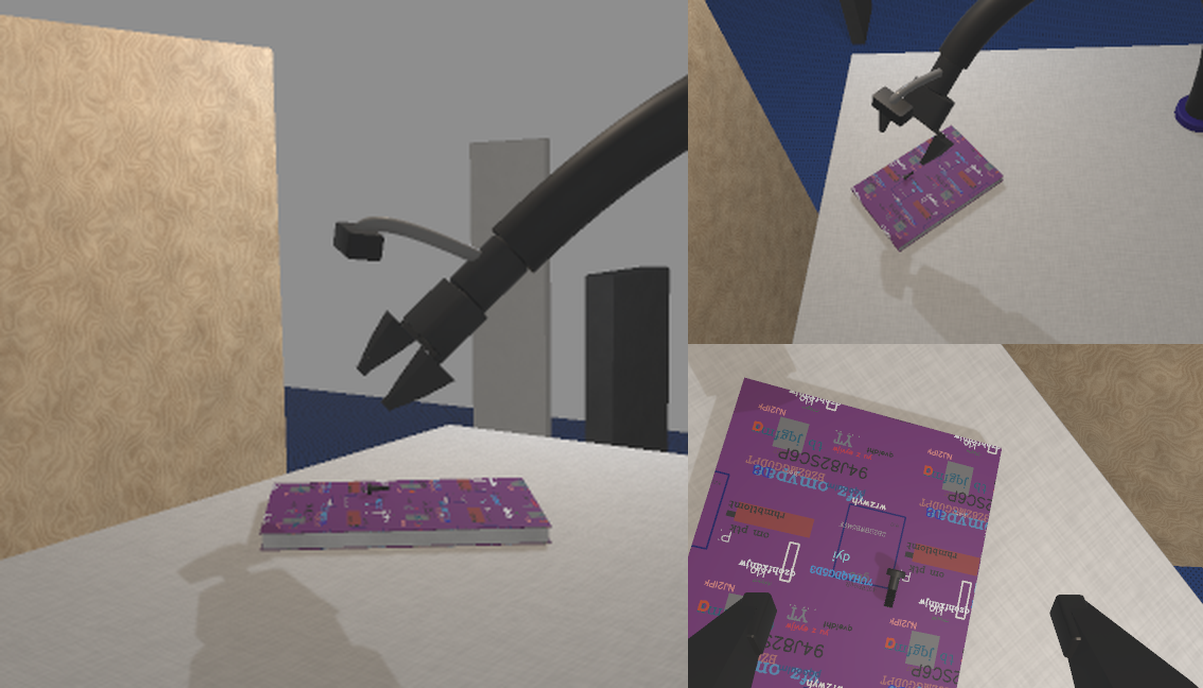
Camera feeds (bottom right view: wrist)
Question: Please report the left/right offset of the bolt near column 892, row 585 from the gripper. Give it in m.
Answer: The arm's lateral step to align the jaws with the bolt near column 892, row 585 is 0.011 metres to the left.

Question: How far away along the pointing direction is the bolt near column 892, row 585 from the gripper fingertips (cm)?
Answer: The bolt near column 892, row 585 lies ahead of the gripper tips, along the gripper axis, by 6.3 centimetres.

